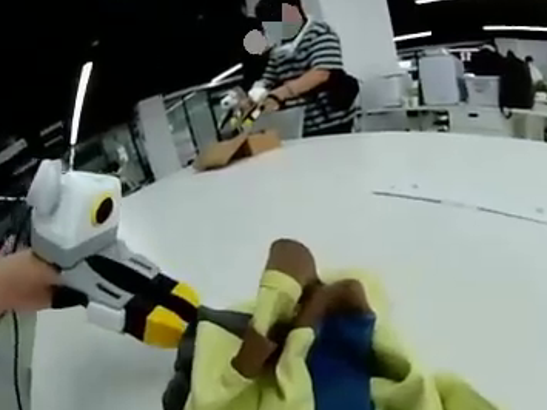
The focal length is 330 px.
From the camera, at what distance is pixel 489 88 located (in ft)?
6.023

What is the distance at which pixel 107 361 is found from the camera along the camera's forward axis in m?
0.286

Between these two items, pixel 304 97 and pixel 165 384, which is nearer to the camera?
pixel 165 384

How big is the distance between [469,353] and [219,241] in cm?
39.5

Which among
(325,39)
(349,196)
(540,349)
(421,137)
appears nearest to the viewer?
(540,349)

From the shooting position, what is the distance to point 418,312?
0.725 feet

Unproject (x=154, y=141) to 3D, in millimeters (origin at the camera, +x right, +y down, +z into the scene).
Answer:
(-2078, -1210, 5425)

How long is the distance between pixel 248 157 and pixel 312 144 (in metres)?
0.267

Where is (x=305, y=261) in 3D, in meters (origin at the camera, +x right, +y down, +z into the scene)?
(0.016, 0.027, 0.156)

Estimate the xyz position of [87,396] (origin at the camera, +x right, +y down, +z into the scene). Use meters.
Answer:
(-0.194, 0.162, 0.242)

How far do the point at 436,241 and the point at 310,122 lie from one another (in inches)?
52.67

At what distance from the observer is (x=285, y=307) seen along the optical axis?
143 mm

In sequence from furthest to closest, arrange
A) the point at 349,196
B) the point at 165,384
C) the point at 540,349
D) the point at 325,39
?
the point at 325,39, the point at 349,196, the point at 165,384, the point at 540,349

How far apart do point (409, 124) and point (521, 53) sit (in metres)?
3.433

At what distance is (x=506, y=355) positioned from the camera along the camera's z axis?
152 mm

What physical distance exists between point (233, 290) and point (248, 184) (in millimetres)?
510

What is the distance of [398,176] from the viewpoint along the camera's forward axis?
22.15 inches

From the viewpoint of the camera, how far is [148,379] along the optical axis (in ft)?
0.767

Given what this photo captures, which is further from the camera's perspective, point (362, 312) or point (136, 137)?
point (136, 137)

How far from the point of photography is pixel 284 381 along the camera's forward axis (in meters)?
0.128

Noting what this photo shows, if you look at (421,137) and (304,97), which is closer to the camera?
(421,137)

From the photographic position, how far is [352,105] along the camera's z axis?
1594mm

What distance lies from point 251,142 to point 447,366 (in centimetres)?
123.2
